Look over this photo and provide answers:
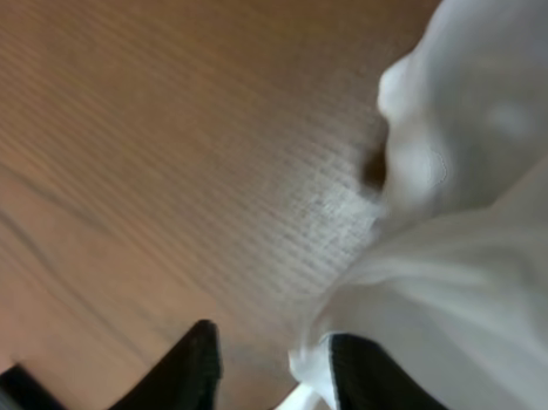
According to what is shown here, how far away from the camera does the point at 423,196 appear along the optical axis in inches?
4.79

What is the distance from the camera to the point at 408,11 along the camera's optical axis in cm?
11.0

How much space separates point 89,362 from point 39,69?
0.638 feet

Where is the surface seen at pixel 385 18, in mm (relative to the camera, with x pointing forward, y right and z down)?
(113, 33, -56)

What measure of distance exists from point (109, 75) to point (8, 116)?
9.2 cm

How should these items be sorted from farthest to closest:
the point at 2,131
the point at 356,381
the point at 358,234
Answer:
the point at 2,131 → the point at 358,234 → the point at 356,381

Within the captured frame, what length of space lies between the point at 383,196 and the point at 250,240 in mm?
61

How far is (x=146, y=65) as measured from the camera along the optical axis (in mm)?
161

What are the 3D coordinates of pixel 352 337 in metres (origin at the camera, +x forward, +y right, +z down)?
(0.080, 0.016, 0.028)

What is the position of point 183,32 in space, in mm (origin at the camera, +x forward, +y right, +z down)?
(147, -35, -67)

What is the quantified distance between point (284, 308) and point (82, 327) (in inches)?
6.46

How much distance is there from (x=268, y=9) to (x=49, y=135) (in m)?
0.145

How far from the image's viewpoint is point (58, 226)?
23.1 centimetres

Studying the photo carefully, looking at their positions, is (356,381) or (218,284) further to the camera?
(218,284)

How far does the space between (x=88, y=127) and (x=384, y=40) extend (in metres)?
0.147

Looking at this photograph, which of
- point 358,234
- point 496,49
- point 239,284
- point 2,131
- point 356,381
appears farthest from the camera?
point 2,131

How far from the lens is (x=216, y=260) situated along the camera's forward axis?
178 mm

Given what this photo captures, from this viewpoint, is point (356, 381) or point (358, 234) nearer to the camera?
point (356, 381)

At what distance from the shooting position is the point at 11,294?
291 mm

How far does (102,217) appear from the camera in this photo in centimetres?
20.7

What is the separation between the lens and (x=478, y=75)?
0.105m

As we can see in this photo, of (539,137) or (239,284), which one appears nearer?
(539,137)

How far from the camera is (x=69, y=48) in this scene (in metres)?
0.178
